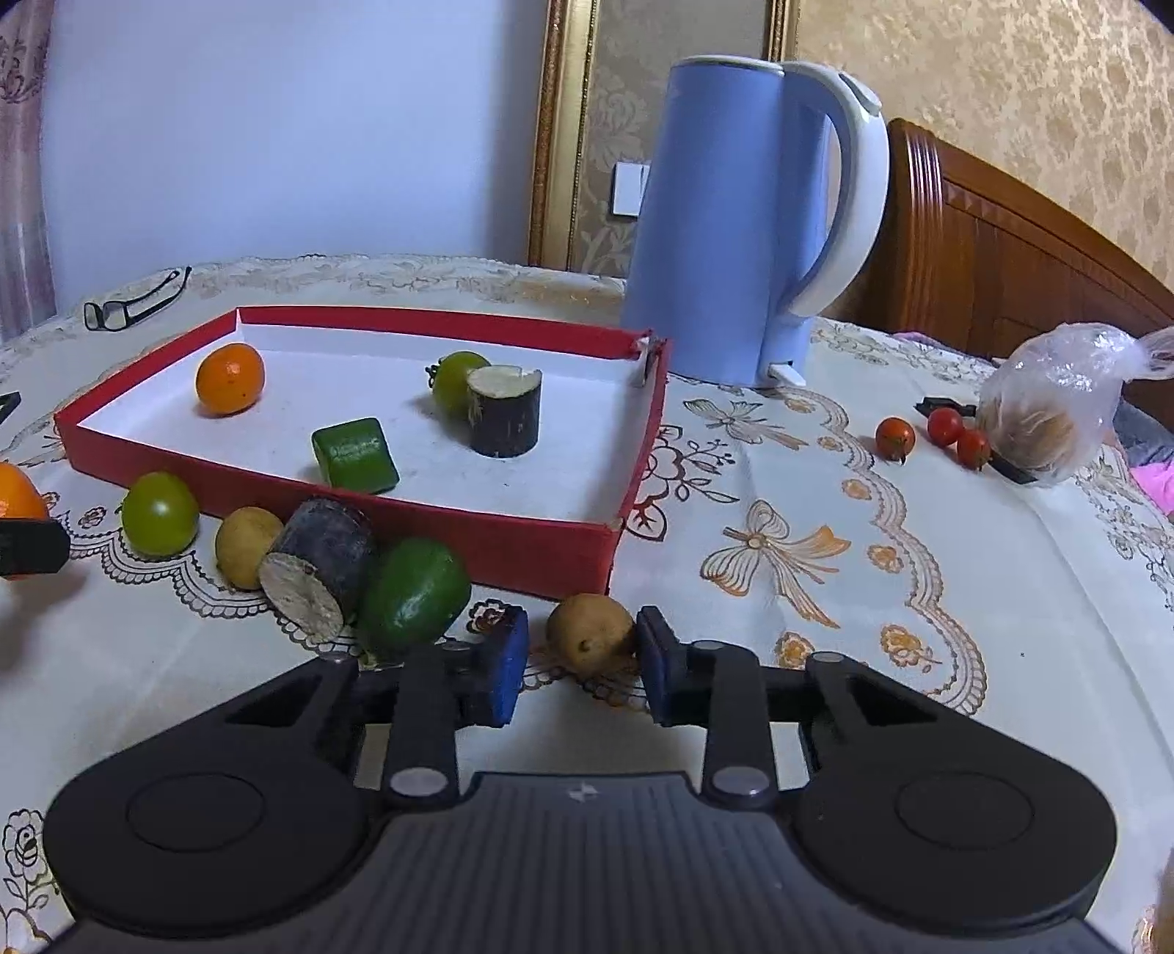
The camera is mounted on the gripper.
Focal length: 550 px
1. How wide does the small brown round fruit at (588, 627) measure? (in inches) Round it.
1 in
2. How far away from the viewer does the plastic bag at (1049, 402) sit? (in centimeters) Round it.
25 cm
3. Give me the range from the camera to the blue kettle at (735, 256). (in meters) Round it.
0.32 m
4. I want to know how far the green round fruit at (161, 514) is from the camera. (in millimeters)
165 mm
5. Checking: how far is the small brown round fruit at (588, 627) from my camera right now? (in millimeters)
149 mm
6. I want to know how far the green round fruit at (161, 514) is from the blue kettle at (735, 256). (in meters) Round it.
0.34 m
